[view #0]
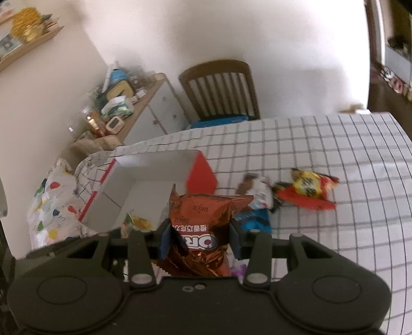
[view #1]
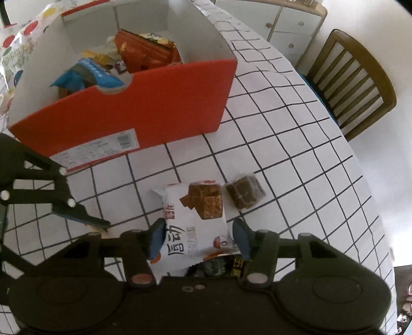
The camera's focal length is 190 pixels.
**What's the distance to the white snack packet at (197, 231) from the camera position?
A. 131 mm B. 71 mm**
A.

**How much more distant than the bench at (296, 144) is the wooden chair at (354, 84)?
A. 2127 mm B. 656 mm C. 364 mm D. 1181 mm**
C.

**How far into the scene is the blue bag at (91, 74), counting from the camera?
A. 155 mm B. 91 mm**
A.

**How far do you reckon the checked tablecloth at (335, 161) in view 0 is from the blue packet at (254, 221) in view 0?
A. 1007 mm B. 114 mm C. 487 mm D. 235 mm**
D.

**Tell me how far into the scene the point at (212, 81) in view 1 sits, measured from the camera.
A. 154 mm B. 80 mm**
A.

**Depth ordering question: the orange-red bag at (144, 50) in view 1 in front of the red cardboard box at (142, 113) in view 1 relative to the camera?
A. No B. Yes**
A.

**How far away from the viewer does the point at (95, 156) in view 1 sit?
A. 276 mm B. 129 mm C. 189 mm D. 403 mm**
C.

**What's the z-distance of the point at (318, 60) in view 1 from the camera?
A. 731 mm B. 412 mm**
A.

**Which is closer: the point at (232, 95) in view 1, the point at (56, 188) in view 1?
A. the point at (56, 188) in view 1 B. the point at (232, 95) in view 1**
A.

